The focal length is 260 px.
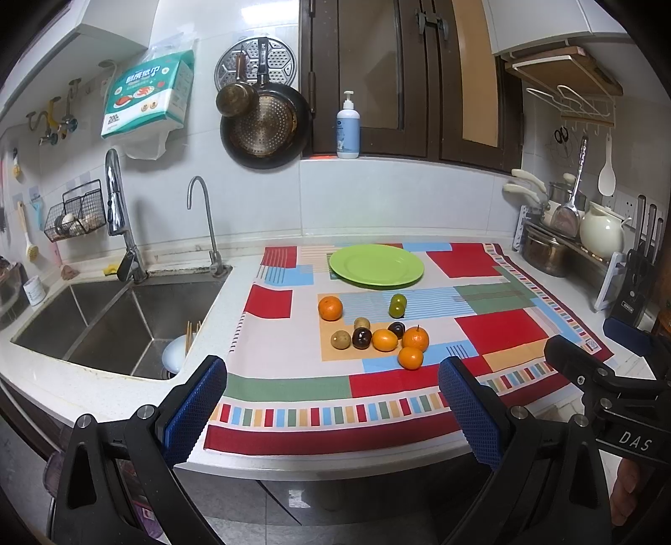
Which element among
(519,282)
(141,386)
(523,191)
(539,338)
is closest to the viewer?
(141,386)

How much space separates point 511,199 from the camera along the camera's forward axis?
2.188 feet

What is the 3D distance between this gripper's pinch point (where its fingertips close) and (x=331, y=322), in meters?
0.30

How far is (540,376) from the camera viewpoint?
27.9 centimetres

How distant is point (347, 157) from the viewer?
1.981ft

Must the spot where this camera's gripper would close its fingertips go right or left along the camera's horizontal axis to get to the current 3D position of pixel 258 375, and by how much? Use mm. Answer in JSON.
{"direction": "left", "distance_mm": 100}

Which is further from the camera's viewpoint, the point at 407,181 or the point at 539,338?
the point at 407,181

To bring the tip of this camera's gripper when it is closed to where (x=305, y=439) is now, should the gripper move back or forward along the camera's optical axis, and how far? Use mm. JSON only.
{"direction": "forward", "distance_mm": 109}

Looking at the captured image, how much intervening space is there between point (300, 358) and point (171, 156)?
62.4cm

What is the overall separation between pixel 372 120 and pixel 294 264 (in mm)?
469

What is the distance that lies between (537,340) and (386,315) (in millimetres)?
298

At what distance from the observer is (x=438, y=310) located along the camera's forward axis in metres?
0.45

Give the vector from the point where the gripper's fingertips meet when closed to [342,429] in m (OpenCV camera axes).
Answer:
(0.011, 0.125, 0.122)

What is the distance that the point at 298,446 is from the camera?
232mm

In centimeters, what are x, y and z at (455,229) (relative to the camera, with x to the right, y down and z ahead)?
(37.5, -16.7, 71.2)

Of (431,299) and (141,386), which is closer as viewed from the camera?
(141,386)

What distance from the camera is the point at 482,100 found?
0.57 metres

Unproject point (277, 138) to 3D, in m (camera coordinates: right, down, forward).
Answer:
(-0.127, -0.339, 0.518)

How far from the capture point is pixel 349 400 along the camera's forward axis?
0.29 metres

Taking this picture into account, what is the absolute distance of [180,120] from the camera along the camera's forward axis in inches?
17.76

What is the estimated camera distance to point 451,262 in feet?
2.08

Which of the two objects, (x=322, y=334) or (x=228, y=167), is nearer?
(x=322, y=334)

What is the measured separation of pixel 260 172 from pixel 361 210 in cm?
28.4

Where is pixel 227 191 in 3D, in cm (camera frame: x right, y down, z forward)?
(-27.6, -24.6, 60.8)

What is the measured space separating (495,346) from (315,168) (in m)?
0.56

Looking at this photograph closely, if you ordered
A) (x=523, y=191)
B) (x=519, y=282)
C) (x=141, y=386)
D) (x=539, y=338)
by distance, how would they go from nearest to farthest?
(x=141, y=386)
(x=539, y=338)
(x=519, y=282)
(x=523, y=191)

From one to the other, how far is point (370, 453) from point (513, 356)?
0.28 meters
